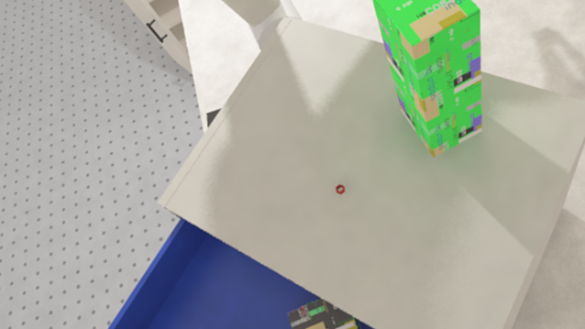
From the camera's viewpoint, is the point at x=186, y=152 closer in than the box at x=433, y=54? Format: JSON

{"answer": false}

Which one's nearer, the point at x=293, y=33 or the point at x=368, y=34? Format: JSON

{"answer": "point at x=293, y=33"}

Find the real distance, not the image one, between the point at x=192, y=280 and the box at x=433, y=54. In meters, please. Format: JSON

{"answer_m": 0.462}

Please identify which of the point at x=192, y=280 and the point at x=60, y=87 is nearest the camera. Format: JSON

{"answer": "point at x=192, y=280"}

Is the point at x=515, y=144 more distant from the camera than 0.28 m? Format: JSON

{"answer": true}

